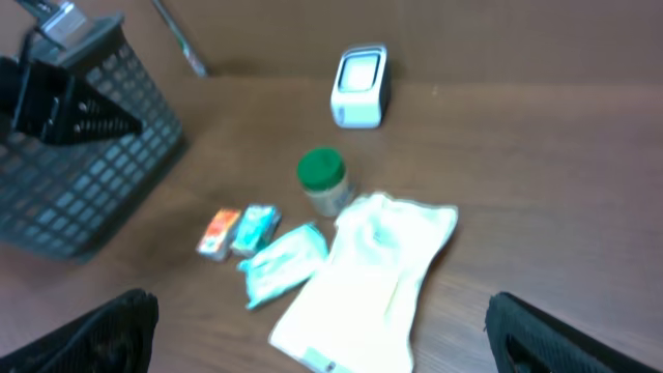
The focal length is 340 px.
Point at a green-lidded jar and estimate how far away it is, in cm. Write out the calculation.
Position in the image: (321, 169)
Edge pixels: (305, 192), (346, 171)
Size in the image = sqrt((346 - 305)^2 + (192 - 171)^2) = 46 px
Actual size: about 6.2 cm
Depth = focal length * actual size / size in the image = 340 * 6.2 / 46 = 45.8 cm
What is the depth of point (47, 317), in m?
0.566
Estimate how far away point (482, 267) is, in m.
0.384
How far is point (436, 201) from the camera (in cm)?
46.2
